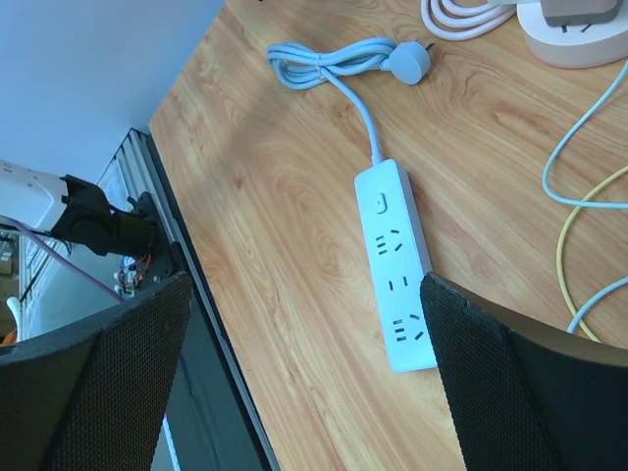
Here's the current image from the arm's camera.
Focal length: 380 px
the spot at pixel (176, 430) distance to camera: 45.7 cm
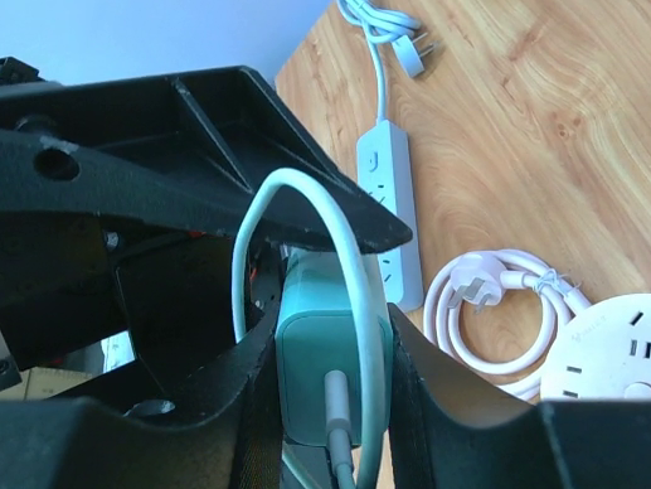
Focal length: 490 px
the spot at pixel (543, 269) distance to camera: 28.9 cm
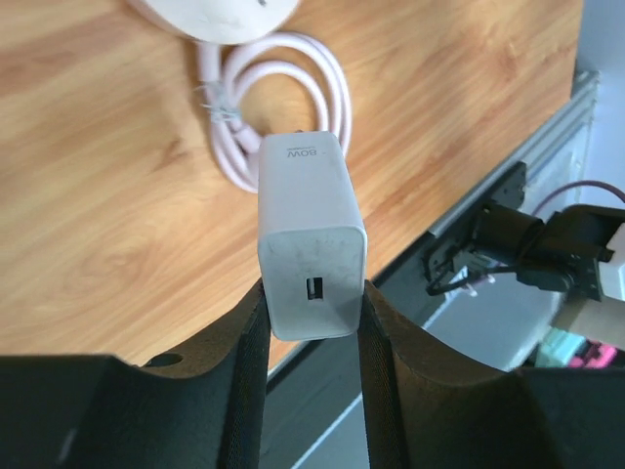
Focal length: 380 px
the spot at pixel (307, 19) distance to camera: 23.2 cm
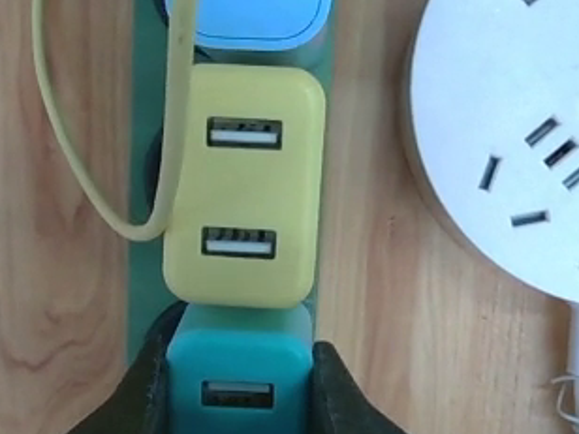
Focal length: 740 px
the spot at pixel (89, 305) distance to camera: 20.6 cm
